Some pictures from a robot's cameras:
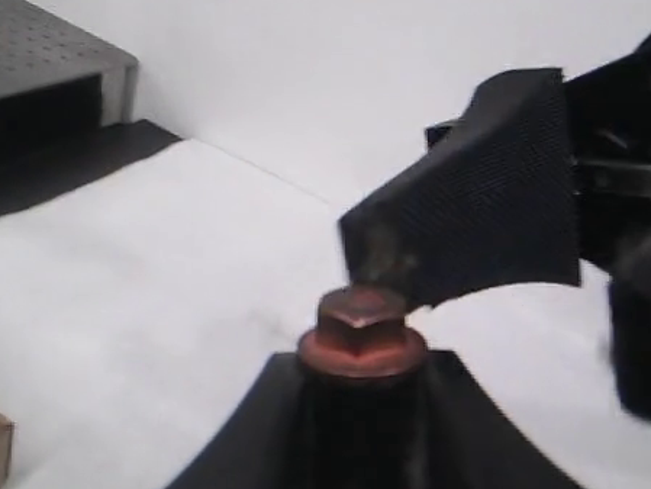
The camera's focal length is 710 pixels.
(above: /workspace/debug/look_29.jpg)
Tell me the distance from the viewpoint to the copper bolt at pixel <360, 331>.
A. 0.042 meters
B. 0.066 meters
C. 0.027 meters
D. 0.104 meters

D.

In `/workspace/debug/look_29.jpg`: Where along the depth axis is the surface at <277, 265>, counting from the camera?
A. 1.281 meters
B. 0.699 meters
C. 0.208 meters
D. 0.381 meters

B.

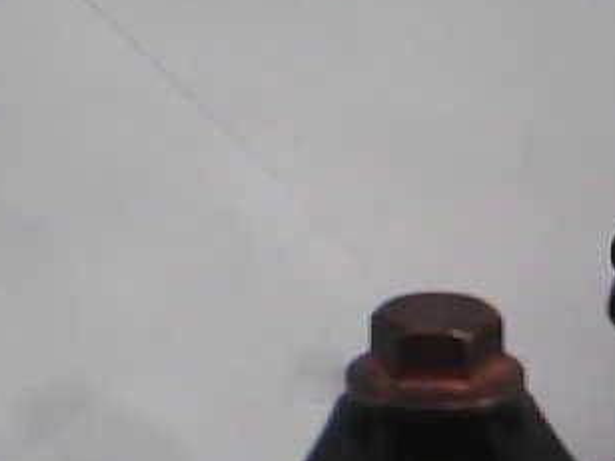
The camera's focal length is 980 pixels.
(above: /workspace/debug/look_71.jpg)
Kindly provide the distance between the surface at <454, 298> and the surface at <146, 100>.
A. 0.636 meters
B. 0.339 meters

A.

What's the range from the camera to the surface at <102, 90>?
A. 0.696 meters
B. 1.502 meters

A.

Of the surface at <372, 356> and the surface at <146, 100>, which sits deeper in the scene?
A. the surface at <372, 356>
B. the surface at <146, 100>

B.

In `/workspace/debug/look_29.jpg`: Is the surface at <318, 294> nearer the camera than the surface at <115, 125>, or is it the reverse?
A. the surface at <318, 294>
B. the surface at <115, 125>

A.

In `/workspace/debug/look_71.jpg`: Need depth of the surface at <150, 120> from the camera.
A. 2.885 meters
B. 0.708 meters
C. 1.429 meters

B.

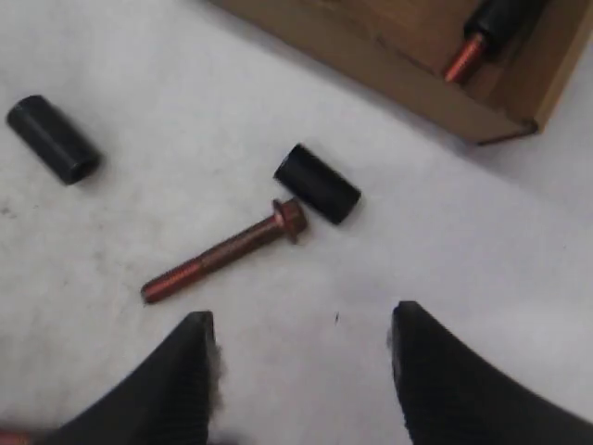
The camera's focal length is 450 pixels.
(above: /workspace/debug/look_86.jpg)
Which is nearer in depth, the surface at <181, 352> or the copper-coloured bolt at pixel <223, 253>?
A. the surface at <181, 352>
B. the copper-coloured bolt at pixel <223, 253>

A.

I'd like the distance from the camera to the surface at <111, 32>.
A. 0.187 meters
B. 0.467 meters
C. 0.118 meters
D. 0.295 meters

A.

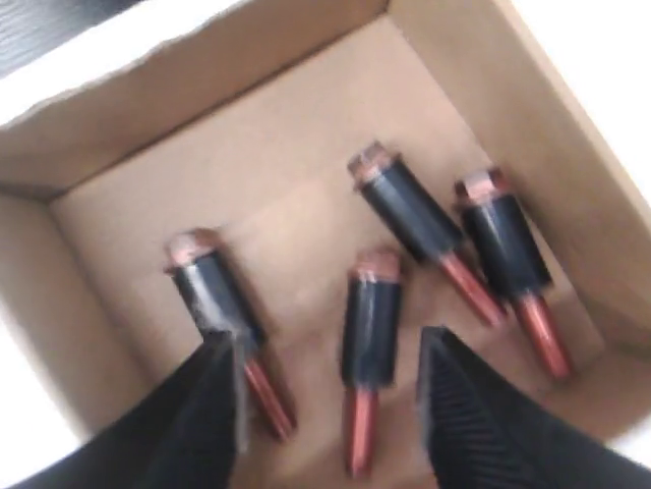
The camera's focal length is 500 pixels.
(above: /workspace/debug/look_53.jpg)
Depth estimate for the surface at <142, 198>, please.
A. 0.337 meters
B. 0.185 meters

B.

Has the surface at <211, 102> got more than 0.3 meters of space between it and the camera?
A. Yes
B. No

B.

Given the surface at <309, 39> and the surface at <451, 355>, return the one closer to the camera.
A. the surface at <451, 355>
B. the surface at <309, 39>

A.

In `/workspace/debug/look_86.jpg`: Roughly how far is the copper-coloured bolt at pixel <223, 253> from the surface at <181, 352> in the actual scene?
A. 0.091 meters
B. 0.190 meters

A.

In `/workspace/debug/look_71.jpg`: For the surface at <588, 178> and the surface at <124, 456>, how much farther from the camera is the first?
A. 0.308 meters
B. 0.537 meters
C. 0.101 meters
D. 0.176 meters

D.

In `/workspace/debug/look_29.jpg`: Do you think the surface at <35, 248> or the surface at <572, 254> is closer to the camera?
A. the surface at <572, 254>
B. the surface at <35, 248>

A.

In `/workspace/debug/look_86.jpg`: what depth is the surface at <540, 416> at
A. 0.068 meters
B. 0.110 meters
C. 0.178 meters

A.

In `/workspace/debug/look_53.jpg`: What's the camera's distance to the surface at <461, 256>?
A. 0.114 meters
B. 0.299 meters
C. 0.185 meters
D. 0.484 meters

C.

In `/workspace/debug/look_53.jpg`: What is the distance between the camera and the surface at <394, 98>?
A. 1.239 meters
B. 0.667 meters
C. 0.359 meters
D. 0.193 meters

D.

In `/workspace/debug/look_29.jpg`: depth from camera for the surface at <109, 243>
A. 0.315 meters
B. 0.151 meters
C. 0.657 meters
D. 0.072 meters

C.

